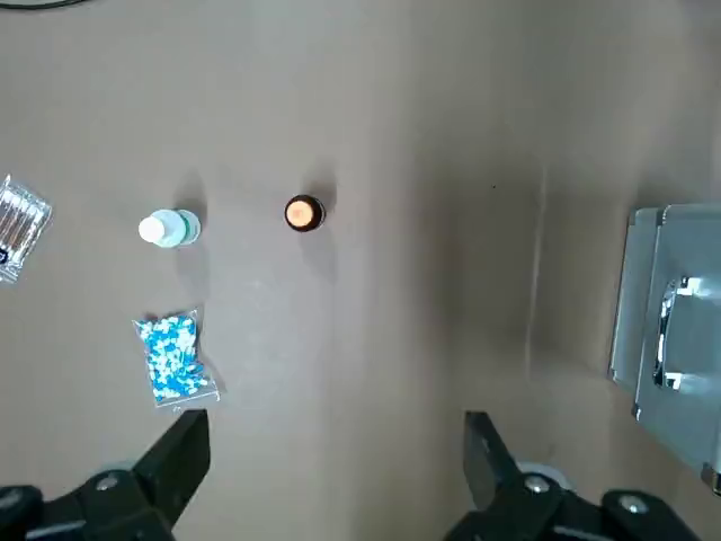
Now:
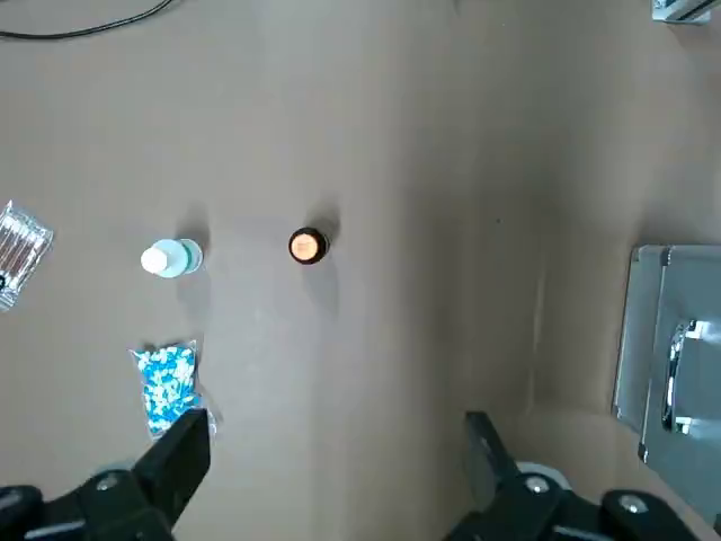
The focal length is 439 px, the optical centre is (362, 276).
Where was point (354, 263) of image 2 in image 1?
[350, 230]
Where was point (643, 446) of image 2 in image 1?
[637, 405]
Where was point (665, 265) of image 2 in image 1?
[660, 225]
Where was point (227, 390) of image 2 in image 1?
[228, 358]
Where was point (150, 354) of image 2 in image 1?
[152, 324]
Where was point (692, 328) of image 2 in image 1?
[684, 285]
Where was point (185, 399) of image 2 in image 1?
[188, 368]
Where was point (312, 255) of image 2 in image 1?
[308, 222]
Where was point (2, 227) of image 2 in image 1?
[2, 201]
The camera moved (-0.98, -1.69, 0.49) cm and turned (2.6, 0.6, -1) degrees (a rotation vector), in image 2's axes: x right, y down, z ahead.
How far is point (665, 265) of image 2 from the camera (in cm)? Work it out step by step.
Match in image 1: (660, 225)
Lens distortion: small
Without the rotation = (660, 225) rotated by (-2.6, -0.6, 1) degrees = (653, 250)
Shift in y = 250 − 265 = -15 px
Pixels from centre = 250 − 276 = -26 px
Depth = (focal length × move down − pixels from centre × move ahead) / shift = (439 × (-1.69) − (-26) × 0.49) / (-15) = (-741.91 − (-12.74)) / (-15) = -729.17 / (-15) = 48.6 cm
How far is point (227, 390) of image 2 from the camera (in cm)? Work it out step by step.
Match in image 1: (228, 358)
Lens distortion: small
Without the rotation = (228, 358) rotated by (-2.6, -0.6, 1) degrees = (220, 377)
Shift in y = 377 − 390 = -13 px
Pixels from centre = 377 − 276 = 101 px
Depth = (focal length × move down − pixels from centre × move ahead) / shift = (439 × (-1.69) − 101 × 0.49) / (-13) = (-741.91 − 49.49) / (-13) = -791.4 / (-13) = 60.9 cm
